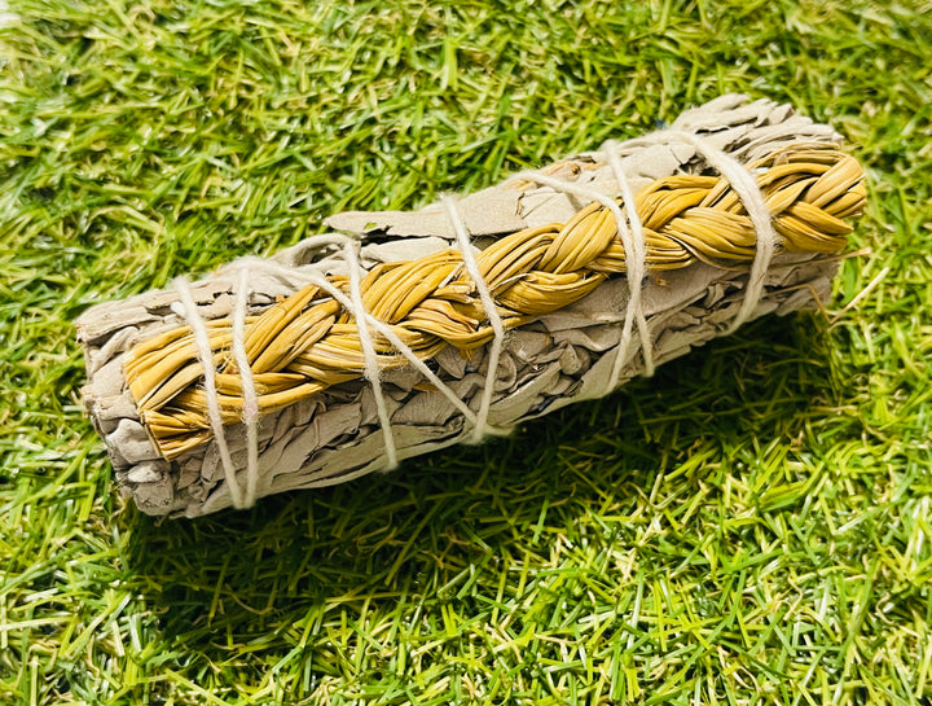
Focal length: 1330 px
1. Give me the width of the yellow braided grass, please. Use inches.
0.4
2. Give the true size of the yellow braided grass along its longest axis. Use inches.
3.9
